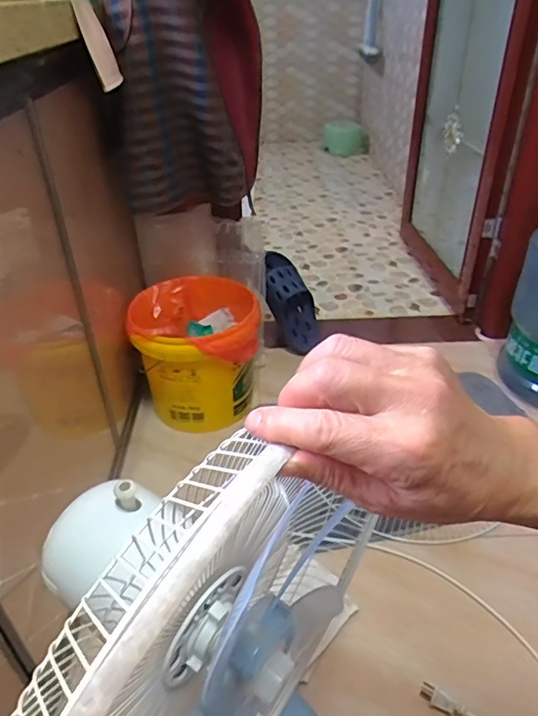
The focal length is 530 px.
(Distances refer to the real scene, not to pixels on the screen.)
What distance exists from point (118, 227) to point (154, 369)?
12.07 inches

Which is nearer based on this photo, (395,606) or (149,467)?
(395,606)

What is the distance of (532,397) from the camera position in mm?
1169

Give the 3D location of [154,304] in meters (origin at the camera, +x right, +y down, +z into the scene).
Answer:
(-0.249, -0.116, 1.152)

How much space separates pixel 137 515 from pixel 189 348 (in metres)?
0.600

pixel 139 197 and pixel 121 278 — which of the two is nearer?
pixel 139 197

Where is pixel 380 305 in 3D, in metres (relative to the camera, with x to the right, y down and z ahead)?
(0.334, -0.157, 1.578)

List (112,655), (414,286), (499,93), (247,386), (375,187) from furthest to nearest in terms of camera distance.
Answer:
1. (375,187)
2. (414,286)
3. (499,93)
4. (247,386)
5. (112,655)

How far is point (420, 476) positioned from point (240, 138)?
96.4 centimetres

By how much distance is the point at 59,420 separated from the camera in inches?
42.07

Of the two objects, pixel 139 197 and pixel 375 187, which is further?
pixel 375 187

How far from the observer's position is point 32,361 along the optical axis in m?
1.017

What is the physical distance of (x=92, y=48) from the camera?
2.638 feet

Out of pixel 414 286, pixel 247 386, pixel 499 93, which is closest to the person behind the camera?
pixel 247 386

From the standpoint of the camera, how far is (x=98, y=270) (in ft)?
3.546

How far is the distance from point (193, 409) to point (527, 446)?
2.863 feet

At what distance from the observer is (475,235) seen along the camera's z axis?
4.581 ft

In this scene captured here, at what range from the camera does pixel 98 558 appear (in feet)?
1.331

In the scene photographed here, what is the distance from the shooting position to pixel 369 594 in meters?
0.816

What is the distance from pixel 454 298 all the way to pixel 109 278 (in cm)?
102.8

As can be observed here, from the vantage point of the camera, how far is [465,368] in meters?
1.294

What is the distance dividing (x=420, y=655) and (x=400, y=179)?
222.2 centimetres

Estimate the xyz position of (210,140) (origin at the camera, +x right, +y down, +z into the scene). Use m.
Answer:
(-0.108, -0.400, 0.969)
